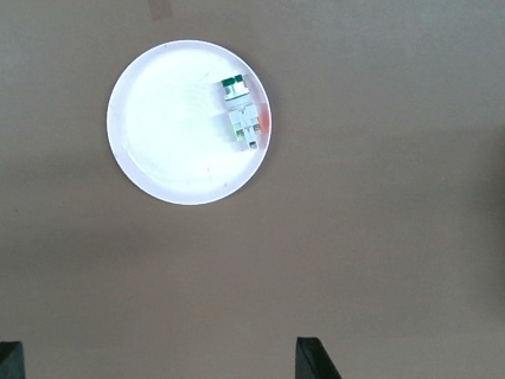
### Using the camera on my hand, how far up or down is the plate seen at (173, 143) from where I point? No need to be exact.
Moving 66mm up aligns it.

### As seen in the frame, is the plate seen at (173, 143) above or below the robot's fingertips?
The plate seen at (173, 143) appears above the robot's fingertips in the frame.

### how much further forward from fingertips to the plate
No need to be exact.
About 377mm, forward only.

